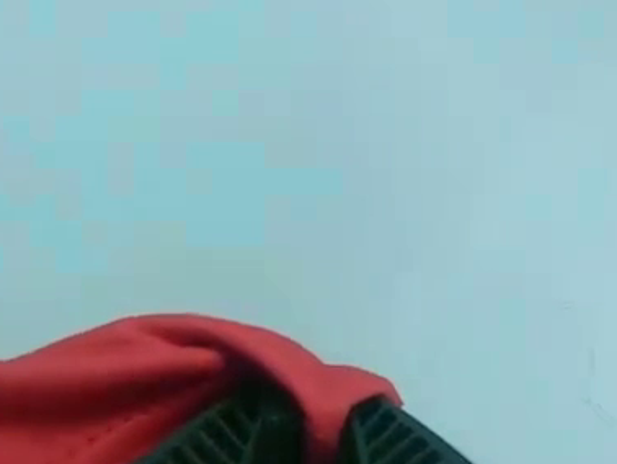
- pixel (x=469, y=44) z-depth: 54.4 centimetres.
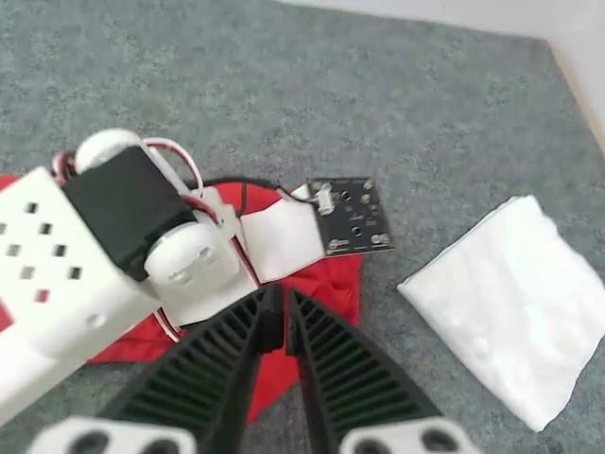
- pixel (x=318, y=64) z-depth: 45.9 centimetres.
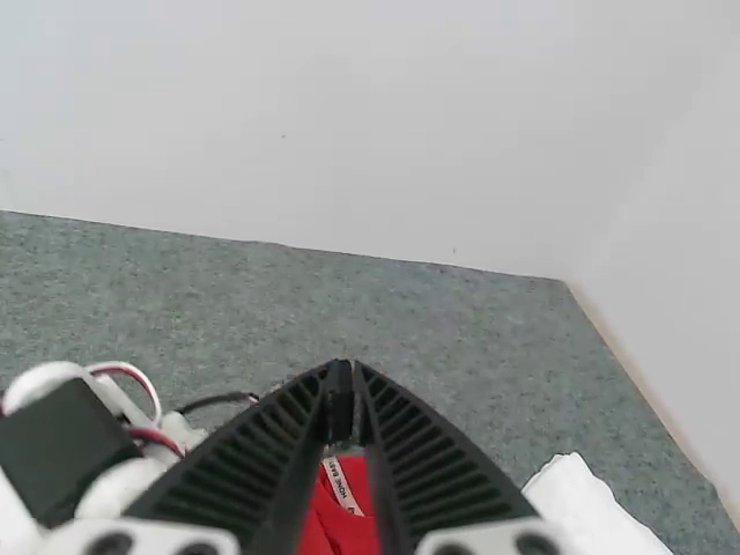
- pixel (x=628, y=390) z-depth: 52.7 centimetres.
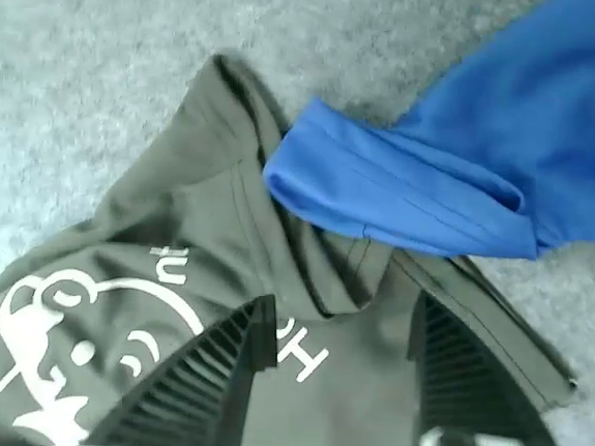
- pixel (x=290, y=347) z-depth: 21.4 centimetres.
